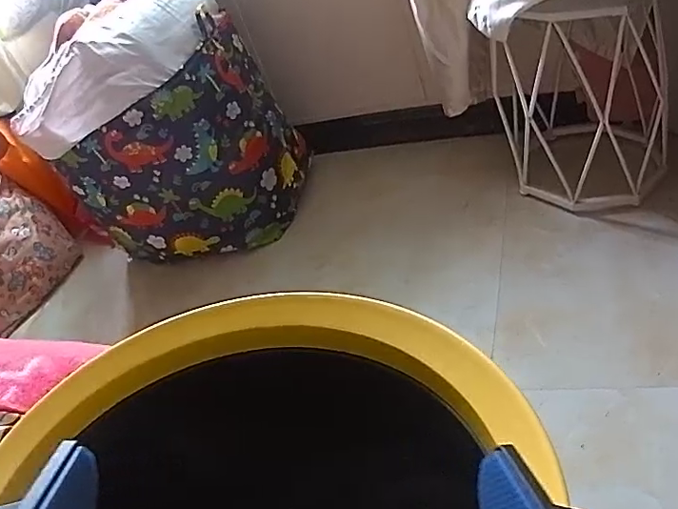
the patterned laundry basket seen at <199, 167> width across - 0.50 metres
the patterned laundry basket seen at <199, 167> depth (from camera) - 1.18 metres
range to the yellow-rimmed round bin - 0.32 metres
